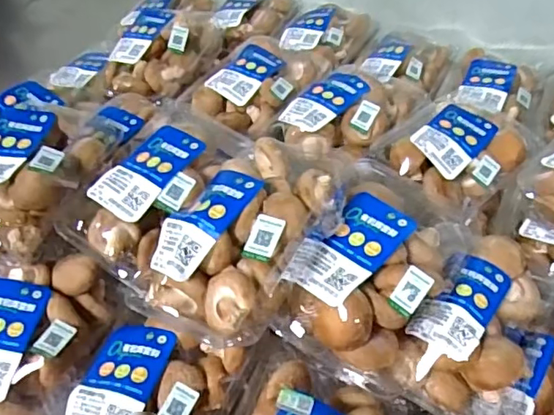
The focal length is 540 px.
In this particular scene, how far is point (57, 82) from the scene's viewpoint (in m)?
0.750

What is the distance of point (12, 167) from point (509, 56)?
0.688m

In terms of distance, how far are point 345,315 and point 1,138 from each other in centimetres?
35.5

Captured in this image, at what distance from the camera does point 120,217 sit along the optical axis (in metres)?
0.443

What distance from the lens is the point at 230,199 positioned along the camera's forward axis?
1.290ft

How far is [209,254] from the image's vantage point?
1.238 feet

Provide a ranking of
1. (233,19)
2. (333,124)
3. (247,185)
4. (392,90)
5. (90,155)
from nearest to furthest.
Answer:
(247,185) < (90,155) < (333,124) < (392,90) < (233,19)

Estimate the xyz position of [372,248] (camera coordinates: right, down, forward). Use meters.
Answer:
(0.073, 0.031, 0.409)

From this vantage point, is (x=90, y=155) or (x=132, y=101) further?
(x=132, y=101)

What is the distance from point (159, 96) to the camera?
2.236 ft

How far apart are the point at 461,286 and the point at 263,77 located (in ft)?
1.120

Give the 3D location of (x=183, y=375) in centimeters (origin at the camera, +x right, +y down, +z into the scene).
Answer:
(-7.2, 13.1, 41.5)

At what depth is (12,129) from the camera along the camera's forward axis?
1.650 feet

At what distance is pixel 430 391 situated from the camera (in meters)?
0.434

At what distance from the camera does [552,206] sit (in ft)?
1.712

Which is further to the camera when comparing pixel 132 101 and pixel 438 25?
pixel 438 25

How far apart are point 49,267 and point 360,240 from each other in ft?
0.934

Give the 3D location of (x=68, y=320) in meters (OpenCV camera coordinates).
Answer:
(-0.178, 0.096, 0.457)

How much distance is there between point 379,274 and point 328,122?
0.217 m

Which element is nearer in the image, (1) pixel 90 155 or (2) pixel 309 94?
(1) pixel 90 155

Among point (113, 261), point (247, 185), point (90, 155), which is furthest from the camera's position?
point (90, 155)

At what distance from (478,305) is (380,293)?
0.304ft

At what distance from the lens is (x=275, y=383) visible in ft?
1.358
